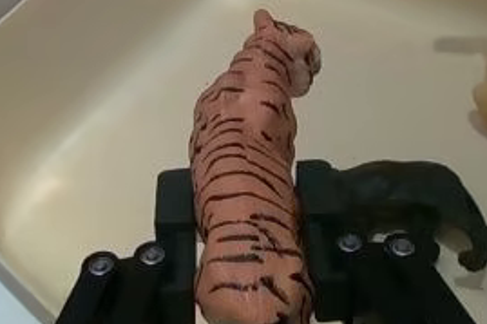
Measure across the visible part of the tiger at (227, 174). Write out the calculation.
Actual span ≈ 2.3 cm
Opposite edges: (192, 173), (293, 176)
Span in pixels = √((293 - 192)² + (176 - 173)²) = 101 px
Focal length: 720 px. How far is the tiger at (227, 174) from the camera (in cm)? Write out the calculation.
Depth = focal length × actual span / span in pixels = 720 × 2.3 / 101 = 16.4 cm
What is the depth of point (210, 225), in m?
0.151
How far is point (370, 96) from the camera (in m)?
0.345
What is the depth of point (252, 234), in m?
0.148
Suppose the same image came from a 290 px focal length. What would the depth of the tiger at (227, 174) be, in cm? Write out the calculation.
Depth = focal length × actual span / span in pixels = 290 × 2.3 / 101 = 6.6 cm
